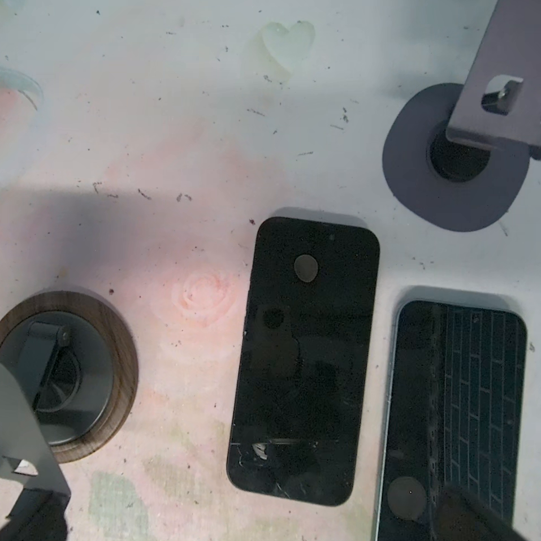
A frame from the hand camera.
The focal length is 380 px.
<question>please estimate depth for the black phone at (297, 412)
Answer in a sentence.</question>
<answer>The distance from the camera to the black phone at (297, 412) is 219 millimeters.</answer>
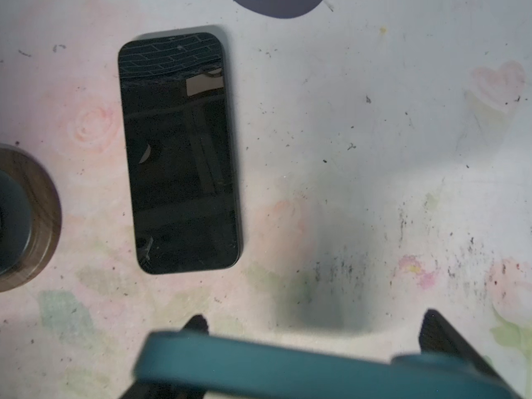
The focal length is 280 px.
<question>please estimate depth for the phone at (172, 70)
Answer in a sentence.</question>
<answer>The distance from the camera to the phone at (172, 70) is 191 millimeters.</answer>
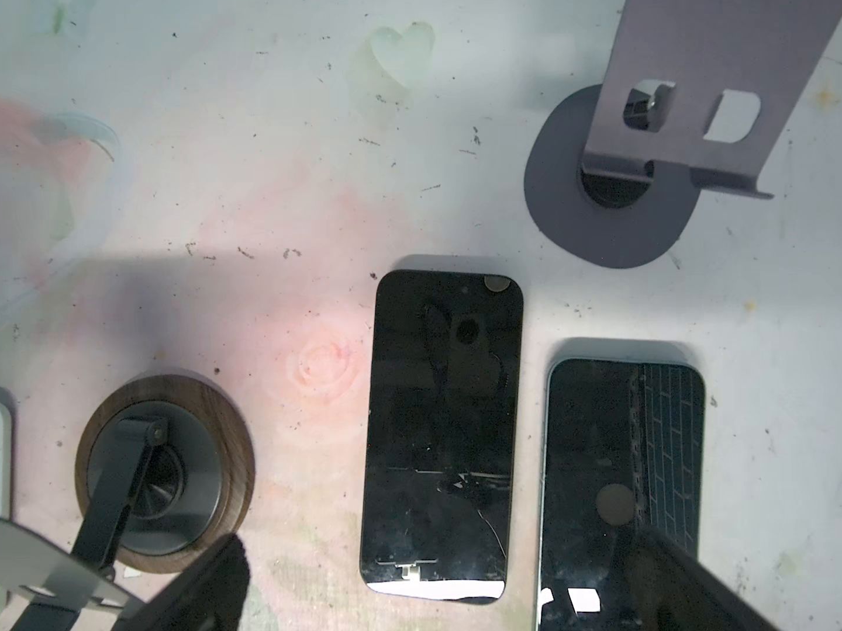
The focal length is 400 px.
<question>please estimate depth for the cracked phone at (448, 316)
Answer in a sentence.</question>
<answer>The distance from the camera to the cracked phone at (448, 316) is 195 millimeters.</answer>
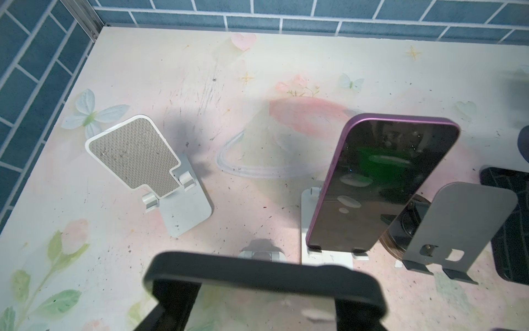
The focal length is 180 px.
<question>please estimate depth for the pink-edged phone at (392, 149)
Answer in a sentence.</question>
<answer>The distance from the camera to the pink-edged phone at (392, 149) is 123 millimeters.</answer>
